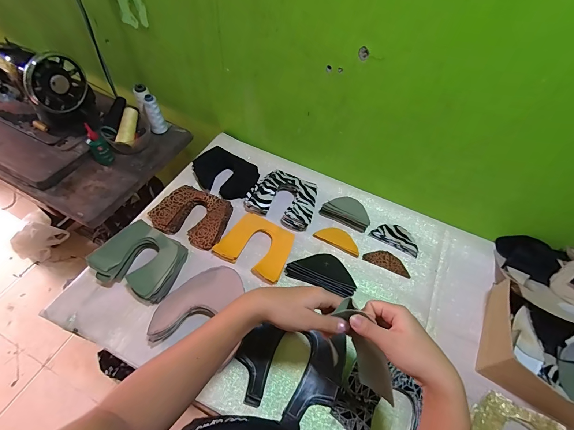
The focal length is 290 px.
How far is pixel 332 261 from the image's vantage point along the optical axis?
0.636 m

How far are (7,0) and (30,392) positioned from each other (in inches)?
54.06

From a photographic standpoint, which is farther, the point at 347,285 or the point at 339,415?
the point at 347,285

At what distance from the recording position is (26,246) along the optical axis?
53.15 inches

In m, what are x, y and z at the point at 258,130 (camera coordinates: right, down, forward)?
(-0.084, -0.246, 0.852)

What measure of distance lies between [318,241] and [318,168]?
0.238 meters

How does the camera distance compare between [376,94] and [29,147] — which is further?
[29,147]

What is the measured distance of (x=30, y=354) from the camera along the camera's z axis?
46.91 inches

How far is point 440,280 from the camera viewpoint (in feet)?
2.184

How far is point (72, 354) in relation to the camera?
1178 millimetres

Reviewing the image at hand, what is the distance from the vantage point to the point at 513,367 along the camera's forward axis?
48.8 centimetres

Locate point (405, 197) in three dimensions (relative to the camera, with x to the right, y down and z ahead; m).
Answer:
(0.316, -0.045, 0.779)

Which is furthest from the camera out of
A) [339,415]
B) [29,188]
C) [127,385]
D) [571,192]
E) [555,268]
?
[29,188]

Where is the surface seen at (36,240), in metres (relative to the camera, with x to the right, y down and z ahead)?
(-1.166, 0.117, 1.361)

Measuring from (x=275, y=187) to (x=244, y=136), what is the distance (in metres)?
0.260

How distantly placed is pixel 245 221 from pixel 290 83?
33.9cm

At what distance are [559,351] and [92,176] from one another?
1116mm

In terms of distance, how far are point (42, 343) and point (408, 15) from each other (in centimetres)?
165.9

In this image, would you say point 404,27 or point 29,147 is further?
point 29,147

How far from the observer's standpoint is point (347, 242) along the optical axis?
696 mm

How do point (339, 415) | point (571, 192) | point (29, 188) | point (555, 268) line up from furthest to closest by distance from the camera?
point (29, 188) → point (555, 268) → point (571, 192) → point (339, 415)

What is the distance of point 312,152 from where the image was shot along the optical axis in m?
0.802

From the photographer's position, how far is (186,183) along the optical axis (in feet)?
2.507
